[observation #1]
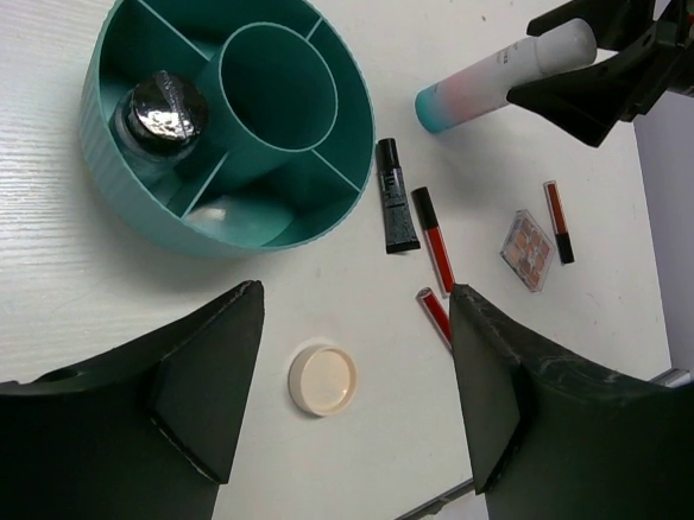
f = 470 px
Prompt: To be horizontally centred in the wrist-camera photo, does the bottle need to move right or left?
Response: left

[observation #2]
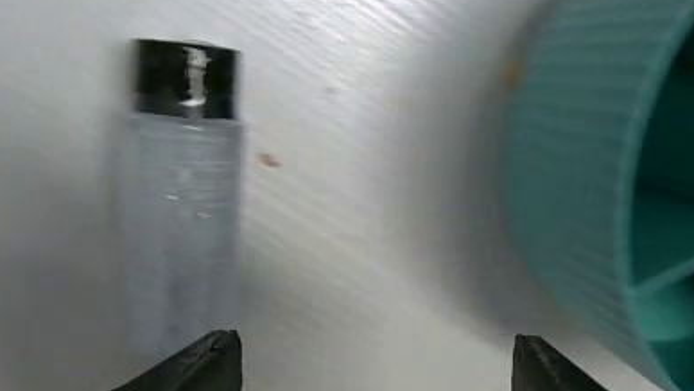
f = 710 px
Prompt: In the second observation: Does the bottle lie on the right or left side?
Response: left

